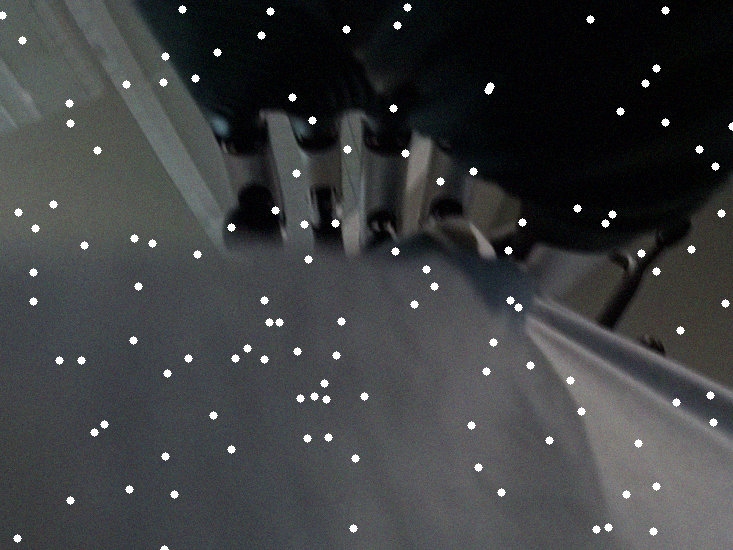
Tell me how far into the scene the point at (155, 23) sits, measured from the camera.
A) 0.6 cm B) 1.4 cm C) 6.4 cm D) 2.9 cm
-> C)
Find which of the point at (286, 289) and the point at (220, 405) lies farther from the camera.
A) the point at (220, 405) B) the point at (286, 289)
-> B)
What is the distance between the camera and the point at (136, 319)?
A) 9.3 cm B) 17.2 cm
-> A)
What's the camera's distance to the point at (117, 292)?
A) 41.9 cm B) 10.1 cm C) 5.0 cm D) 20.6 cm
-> B)
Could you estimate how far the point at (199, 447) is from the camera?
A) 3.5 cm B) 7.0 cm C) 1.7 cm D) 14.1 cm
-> B)
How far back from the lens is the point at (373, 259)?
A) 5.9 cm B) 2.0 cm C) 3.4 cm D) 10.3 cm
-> D)
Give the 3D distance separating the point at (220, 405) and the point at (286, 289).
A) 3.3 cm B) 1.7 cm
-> A)
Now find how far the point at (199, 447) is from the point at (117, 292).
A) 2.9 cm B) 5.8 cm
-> B)
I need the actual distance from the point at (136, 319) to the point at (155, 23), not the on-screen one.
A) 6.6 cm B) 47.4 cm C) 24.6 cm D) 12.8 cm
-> A)
